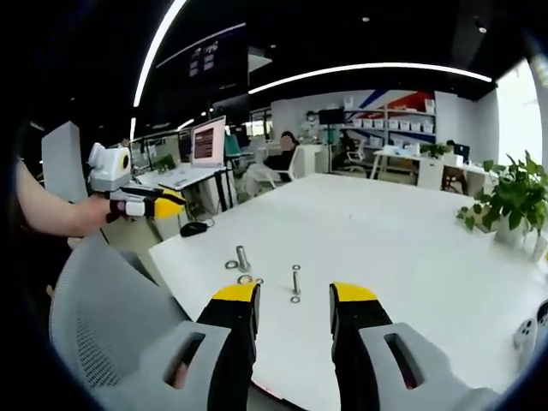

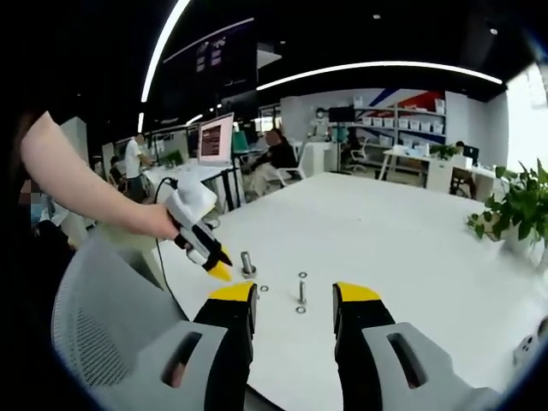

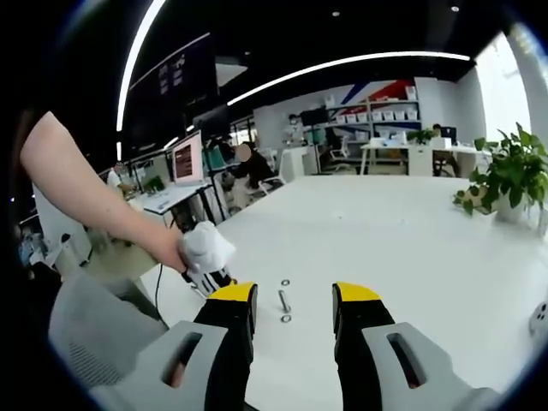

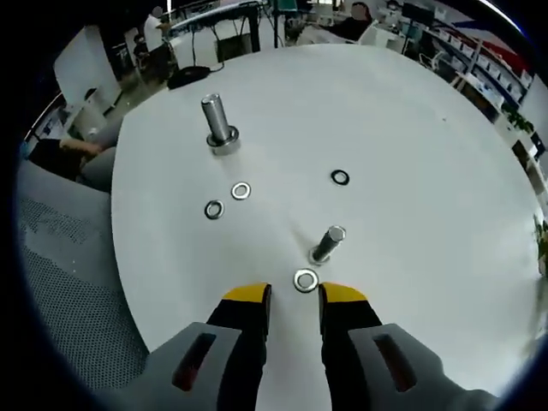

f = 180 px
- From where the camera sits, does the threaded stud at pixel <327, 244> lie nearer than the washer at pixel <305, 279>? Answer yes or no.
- yes
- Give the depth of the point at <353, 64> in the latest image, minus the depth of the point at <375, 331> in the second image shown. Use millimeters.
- 291 mm
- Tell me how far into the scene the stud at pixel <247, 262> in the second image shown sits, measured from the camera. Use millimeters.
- 391 mm
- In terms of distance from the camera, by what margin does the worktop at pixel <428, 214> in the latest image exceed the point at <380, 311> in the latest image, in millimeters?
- 38 mm
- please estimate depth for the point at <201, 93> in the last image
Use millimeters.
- 266 mm
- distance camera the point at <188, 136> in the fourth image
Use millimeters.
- 204 mm
